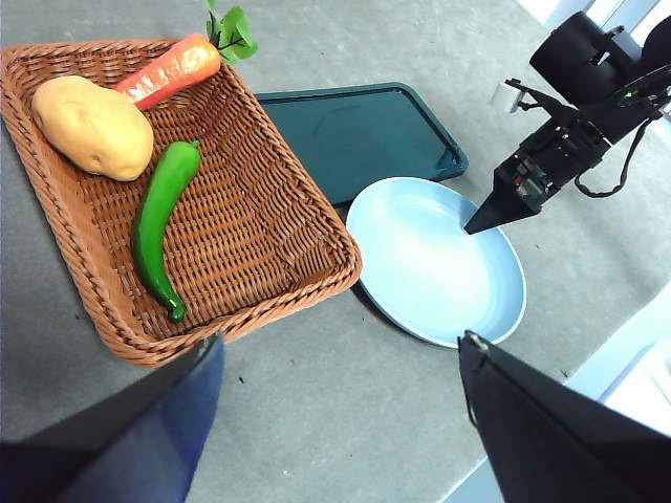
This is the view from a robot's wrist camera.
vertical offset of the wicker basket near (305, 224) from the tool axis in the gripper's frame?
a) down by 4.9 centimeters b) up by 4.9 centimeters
a
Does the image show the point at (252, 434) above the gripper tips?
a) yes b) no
b
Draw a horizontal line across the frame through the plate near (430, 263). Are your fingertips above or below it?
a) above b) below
b
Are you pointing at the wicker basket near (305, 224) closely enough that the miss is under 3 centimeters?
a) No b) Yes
a
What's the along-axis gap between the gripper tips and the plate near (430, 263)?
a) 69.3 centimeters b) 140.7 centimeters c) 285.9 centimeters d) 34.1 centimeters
d
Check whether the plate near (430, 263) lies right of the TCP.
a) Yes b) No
a
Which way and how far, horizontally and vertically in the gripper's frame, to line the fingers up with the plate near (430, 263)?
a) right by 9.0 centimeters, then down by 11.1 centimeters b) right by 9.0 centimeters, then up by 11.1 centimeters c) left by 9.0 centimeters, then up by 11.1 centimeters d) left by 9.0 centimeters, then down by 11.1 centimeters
a
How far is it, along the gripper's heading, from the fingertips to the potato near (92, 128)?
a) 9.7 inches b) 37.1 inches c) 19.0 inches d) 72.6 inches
a
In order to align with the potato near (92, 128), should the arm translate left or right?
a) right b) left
b
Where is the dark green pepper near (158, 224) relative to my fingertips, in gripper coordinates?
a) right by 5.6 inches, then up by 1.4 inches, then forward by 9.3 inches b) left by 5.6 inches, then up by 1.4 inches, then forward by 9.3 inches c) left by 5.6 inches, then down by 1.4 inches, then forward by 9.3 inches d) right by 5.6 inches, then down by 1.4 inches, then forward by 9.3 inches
c
